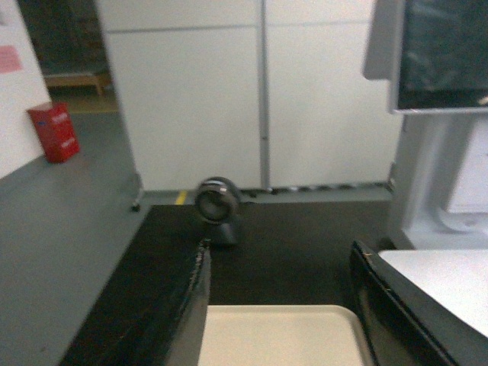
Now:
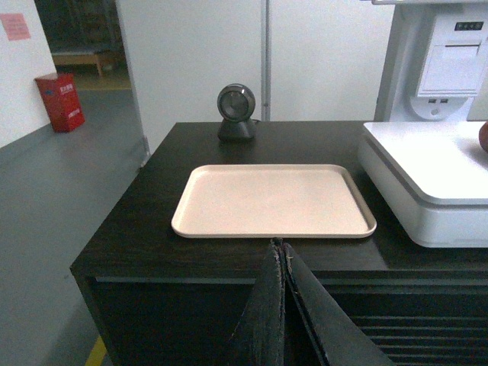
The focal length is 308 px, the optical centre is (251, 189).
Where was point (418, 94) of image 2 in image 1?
[450, 210]
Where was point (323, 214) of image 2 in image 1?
out of view
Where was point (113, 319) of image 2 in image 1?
out of view
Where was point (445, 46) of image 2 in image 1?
[486, 154]
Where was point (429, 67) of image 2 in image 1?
[465, 181]
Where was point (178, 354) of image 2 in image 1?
out of view
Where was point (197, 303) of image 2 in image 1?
out of view
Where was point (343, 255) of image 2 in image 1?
out of view
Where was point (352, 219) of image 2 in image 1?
out of view
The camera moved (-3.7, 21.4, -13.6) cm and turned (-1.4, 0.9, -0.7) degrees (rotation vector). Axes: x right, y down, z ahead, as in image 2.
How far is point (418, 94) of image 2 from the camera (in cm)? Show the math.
Match in image 1: (450, 210)
Lens distortion: small
Corrected for the turn = (450, 210) rotated by (1.4, -0.9, 0.7) degrees = (443, 205)
Parallax in y = 205 − 94 = 111 px
Pixels from centre = 205 − 189 = 16 px
Depth = (focal length × move down − pixels from centre × move ahead) / parallax = (308 × 21.4 − 16 × (-13.6)) / 111 = (6591.2 − (-217.6)) / 111 = 6808.8 / 111 = 61.3 cm
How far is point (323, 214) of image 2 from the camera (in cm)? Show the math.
Match in image 1: out of view, so can't triangulate
Depth ≈ 48.4 cm
